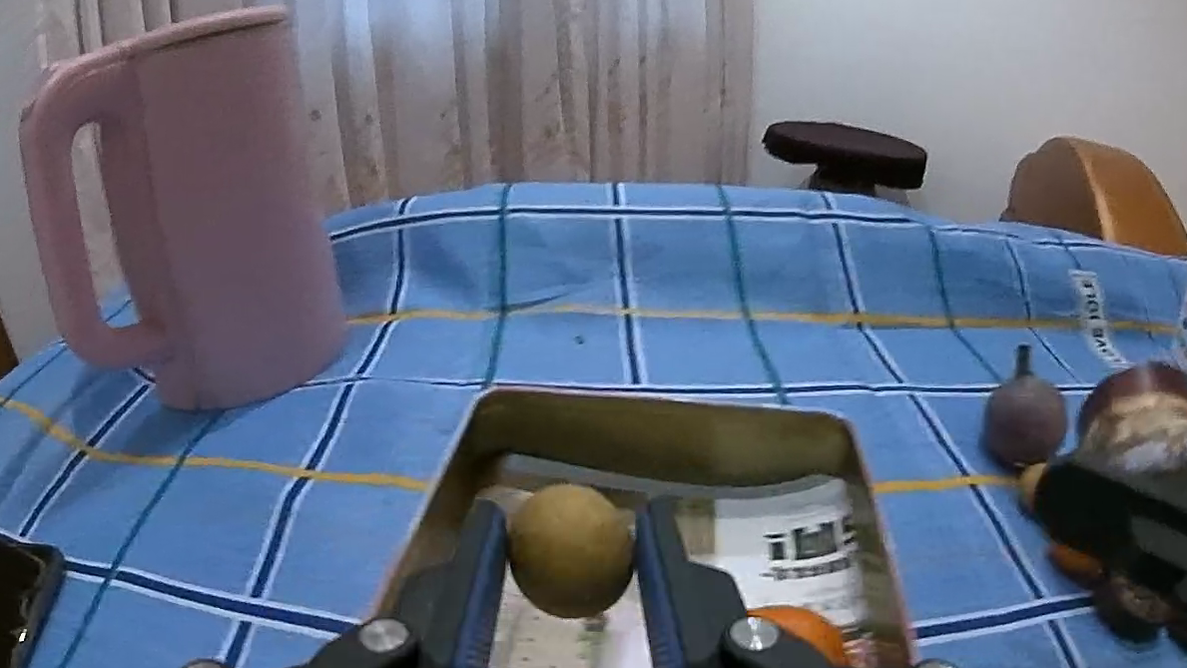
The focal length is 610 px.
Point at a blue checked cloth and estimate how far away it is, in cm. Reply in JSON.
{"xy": [240, 536], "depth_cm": 22.2}
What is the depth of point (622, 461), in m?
0.249
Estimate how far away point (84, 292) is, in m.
0.222
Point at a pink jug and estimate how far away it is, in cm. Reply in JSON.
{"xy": [224, 248], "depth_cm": 27.6}
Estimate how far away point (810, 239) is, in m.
0.390
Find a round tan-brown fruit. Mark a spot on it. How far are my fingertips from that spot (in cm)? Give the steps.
Where the fingertips would meet: at (568, 524), depth ~ 13.1 cm
Round tan-brown fruit: at (567, 531), depth ~ 11.2 cm
Ahead = object depth - fingertip depth = 11.2 - 13.1 = -1.9 cm
Right of the fingertips ~ 0.0 cm
Down from the fingertips ~ -0.3 cm
Total distance = sqrt(ahead**2 + right**2 + down**2) = sqrt((-1.9)**2 + 0.0**2 + (-0.3)**2) = 1.9 cm
